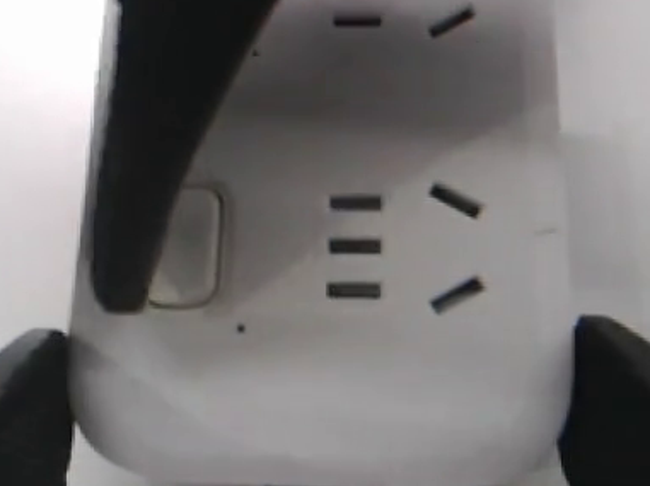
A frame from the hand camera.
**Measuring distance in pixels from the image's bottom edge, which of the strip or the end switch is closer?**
the strip

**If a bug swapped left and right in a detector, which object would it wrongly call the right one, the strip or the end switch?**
the end switch

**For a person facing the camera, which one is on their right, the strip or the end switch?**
the end switch

